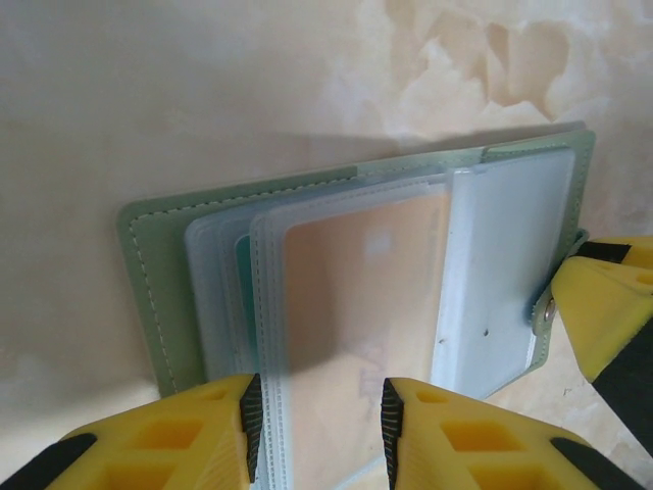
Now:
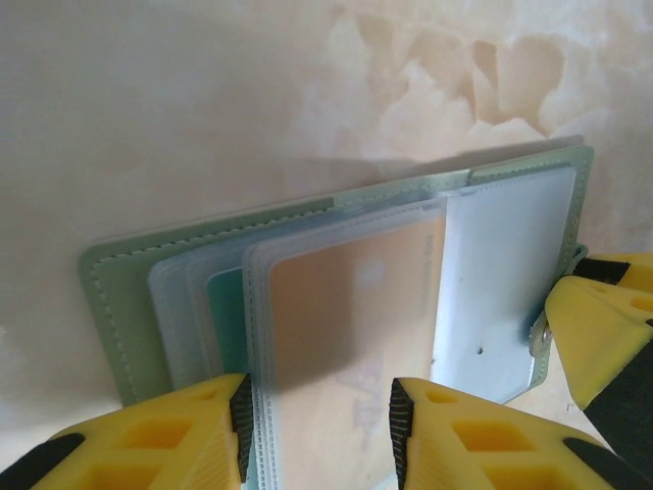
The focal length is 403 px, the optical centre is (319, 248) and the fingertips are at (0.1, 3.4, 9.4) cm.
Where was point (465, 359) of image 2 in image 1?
[472, 340]
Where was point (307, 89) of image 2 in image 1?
[335, 62]
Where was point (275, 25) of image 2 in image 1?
out of view
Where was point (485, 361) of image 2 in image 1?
[490, 343]
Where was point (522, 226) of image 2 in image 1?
[529, 206]
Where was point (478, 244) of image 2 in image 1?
[487, 221]
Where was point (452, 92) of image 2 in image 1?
[467, 72]
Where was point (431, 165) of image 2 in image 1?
[446, 143]
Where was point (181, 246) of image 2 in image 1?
[213, 207]
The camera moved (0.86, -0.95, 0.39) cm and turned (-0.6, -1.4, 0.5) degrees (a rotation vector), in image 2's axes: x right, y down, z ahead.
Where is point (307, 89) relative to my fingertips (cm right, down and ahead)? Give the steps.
In image 1: (335, 62)
Lens distortion: small
Without the rotation = (335, 62) rotated by (0.6, 1.4, -0.5) degrees = (343, 56)
Parallax in x = 343 - 307 = 36 px
Pixels from centre = 343 - 319 = 24 px
Depth = (focal length * move right - pixels from centre * move ahead) / parallax = (403 * 0.86 - 24 * 0.39) / 36 = (346.58 - 9.36) / 36 = 337.22 / 36 = 9.4 cm
Right of the camera = (x - centre x) * depth / focal length = (307 - 319) * 9.4 / 403 = -0.3 cm
Down from the camera = (y - centre y) * depth / focal length = (89 - 248) * 9.4 / 403 = -3.7 cm
Offset = (right, down, depth) - fingertips = (-0.3, -3.7, 9.4) - (0.1, 3.4, 9.4) = (-0.4, -7.1, 0.0) cm
Between the fingers? no
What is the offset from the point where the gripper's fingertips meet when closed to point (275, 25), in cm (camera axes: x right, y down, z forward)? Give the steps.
In image 1: out of view, so can't triangulate
Estimated depth ~ 8.3 cm
Right of the camera = (x - centre x) * depth / focal length = (275 - 319) * 8.3 / 403 = -0.9 cm
Down from the camera = (y - centre y) * depth / focal length = (25 - 248) * 8.3 / 403 = -4.6 cm
Offset = (right, down, depth) - fingertips = (-0.9, -4.6, 8.3) - (0.1, 3.4, 9.4) = (-1.0, -8.0, -1.1) cm
Between the fingers? no
